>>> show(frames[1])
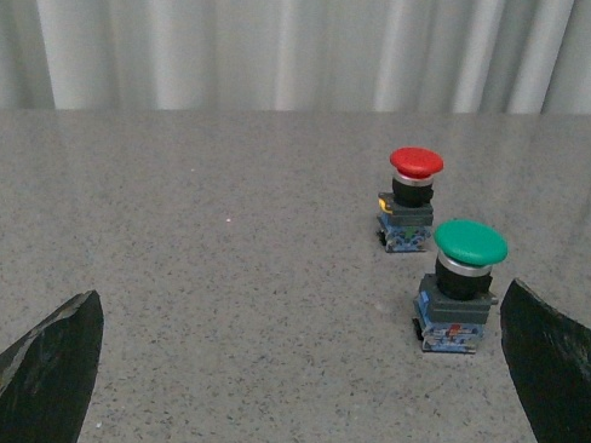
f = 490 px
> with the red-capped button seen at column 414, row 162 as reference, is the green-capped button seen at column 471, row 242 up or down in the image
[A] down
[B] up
A
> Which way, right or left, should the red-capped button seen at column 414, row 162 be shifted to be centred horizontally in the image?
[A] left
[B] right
A
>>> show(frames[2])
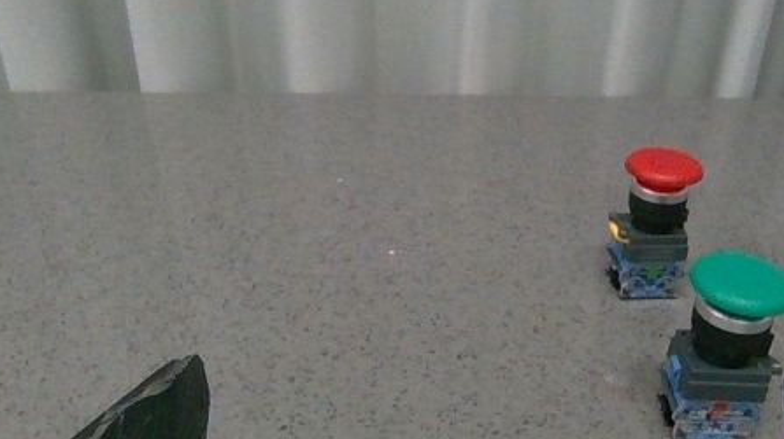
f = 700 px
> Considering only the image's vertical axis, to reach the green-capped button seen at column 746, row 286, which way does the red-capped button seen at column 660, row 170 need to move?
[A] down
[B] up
A
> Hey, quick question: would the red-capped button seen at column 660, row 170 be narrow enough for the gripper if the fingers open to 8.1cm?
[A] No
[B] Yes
B
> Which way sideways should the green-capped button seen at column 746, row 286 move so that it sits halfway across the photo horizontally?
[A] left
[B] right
A
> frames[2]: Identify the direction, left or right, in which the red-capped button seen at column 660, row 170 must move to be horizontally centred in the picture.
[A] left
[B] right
A
